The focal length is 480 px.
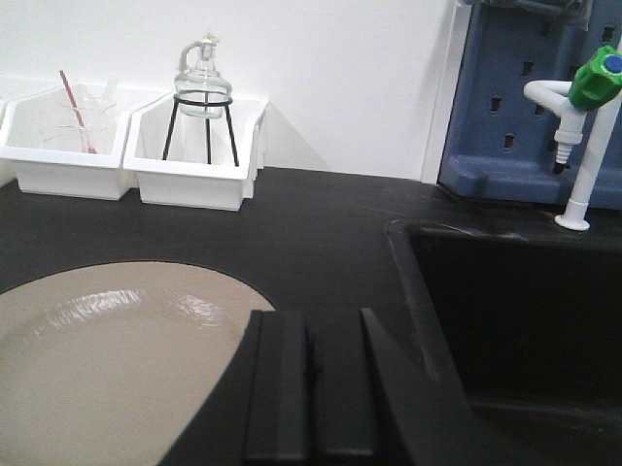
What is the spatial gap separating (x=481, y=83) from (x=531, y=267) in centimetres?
29.0

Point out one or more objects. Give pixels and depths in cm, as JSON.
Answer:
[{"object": "sink", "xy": [515, 319], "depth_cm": 67.8}]

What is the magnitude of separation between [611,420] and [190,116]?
0.763 meters

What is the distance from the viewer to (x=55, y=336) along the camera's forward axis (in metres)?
0.342

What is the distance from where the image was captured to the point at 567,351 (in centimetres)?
69.3

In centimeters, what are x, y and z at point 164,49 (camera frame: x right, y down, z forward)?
(-23.1, -27.0, 76.9)

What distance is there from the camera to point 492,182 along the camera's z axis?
70.9 cm

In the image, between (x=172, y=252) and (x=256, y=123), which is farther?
(x=256, y=123)

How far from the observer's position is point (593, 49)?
70.6 centimetres

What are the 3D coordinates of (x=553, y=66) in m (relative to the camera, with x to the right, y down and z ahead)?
(0.361, -0.227, 0.721)

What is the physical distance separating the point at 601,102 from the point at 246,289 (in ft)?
1.198

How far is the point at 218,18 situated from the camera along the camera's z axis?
2.453 feet

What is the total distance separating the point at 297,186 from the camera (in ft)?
2.478

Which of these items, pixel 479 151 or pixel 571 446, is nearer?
pixel 571 446

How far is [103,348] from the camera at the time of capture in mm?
337

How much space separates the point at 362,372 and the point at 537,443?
71.3cm

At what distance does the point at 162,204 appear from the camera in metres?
0.641

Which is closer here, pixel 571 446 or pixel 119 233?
pixel 119 233
